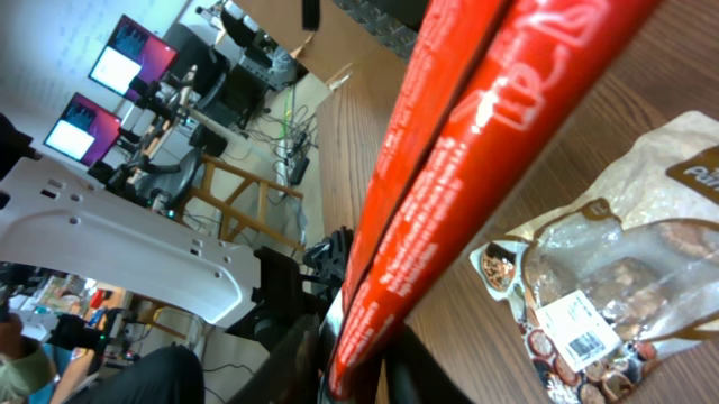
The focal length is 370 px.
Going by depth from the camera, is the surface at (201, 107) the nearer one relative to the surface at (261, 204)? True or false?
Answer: False
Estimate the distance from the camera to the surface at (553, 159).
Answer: Approximately 0.37 metres.
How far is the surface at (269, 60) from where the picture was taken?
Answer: About 3.61 metres.
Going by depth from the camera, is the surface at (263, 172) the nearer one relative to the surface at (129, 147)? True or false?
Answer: False
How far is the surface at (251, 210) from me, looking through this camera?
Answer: 2.38 metres or so.
